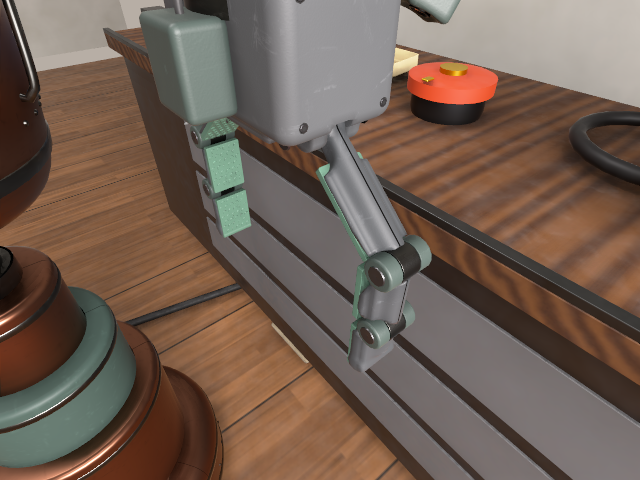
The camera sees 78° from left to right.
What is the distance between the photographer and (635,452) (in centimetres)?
48.7

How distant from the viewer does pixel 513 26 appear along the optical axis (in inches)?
52.93

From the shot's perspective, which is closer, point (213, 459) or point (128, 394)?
point (128, 394)

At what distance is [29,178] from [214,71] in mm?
443

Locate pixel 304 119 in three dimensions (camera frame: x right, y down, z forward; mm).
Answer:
(-6, -44, 144)

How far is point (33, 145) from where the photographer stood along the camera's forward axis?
47.2cm

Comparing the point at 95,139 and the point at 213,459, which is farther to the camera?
the point at 95,139

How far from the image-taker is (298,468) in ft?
3.675

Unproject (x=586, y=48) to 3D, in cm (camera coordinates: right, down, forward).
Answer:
(81.4, -58.5, 121.0)

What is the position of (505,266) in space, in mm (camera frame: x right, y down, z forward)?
(232, 33, 495)

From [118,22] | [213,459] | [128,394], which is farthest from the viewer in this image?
[118,22]

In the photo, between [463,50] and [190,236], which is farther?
[190,236]

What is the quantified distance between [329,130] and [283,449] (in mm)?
1205

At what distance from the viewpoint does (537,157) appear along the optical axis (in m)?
0.711

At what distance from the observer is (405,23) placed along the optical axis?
1.665m

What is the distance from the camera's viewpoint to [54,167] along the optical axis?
8.058 feet

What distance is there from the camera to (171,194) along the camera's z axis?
5.939 feet

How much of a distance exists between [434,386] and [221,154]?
2.218ft

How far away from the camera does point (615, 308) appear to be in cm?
42.2

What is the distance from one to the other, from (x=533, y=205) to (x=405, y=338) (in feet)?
1.130

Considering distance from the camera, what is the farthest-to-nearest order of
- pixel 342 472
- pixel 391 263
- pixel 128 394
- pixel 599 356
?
pixel 342 472 > pixel 128 394 > pixel 599 356 > pixel 391 263

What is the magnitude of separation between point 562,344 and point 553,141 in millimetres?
429

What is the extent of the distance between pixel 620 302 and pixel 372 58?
0.458 meters
